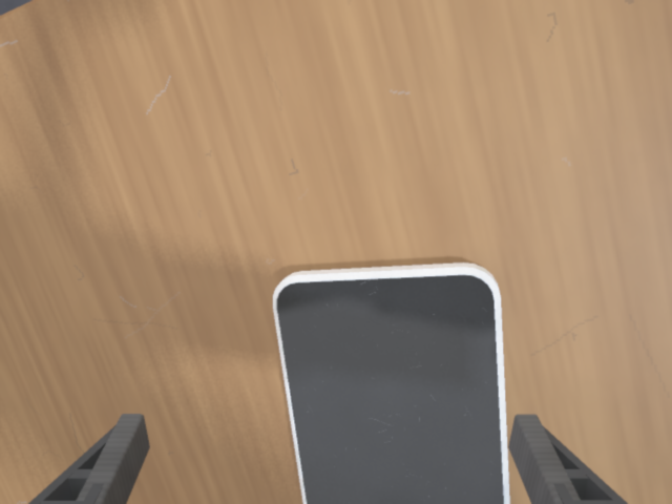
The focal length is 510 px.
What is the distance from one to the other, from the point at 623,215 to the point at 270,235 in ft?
0.368

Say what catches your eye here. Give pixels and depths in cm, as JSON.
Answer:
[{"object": "phone", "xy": [395, 383], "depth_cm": 17.3}]

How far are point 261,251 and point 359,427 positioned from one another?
72mm

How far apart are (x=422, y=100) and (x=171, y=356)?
0.443 feet

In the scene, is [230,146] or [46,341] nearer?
[230,146]

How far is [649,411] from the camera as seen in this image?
0.164 metres

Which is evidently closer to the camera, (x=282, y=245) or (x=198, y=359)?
(x=282, y=245)

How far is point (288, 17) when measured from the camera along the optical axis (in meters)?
0.158

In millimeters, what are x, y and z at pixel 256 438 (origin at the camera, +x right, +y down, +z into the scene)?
(-32, 74, 201)

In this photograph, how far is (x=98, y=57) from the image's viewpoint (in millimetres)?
176

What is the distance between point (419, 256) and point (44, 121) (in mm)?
145

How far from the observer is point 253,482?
0.680ft

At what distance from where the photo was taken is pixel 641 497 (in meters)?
0.172

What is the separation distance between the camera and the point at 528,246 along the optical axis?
15.9 cm

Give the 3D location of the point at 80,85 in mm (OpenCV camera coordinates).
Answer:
(-91, -59, 180)

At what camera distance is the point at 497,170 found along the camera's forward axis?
0.156 meters

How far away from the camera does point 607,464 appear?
0.563 feet
